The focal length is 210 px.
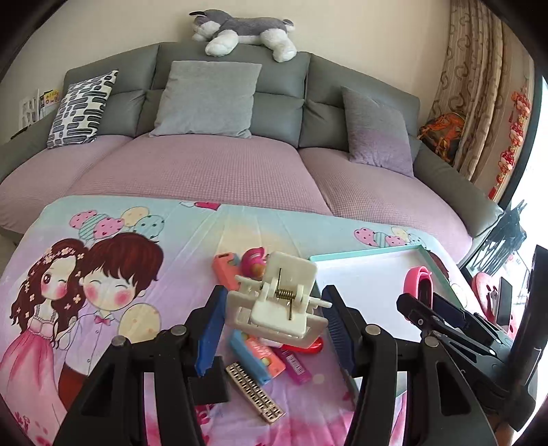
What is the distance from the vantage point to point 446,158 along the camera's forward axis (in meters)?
0.97

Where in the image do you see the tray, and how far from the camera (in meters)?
(363, 255), 0.339 meters

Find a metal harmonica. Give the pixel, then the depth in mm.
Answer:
(254,391), 172 mm

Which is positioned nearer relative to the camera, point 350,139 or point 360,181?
point 360,181

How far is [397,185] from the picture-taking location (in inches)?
27.63

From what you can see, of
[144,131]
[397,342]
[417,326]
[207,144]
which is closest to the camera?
[397,342]

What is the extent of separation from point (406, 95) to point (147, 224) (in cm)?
146.9

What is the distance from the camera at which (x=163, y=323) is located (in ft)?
0.70

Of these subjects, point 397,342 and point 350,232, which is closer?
point 397,342

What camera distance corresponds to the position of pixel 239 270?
0.913ft

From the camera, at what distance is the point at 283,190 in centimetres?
50.6

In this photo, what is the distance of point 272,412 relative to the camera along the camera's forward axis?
0.16m

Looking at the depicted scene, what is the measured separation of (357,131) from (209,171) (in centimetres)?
65.4

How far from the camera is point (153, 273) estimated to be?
0.844 ft

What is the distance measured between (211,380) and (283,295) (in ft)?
0.45

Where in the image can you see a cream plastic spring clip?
(277, 298)

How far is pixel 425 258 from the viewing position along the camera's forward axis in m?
0.37

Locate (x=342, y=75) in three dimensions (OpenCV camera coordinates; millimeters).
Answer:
(353, -818, 803)

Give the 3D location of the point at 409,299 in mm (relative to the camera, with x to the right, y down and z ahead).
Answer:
(119, 55, 149)

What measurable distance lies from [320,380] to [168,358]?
0.21 metres
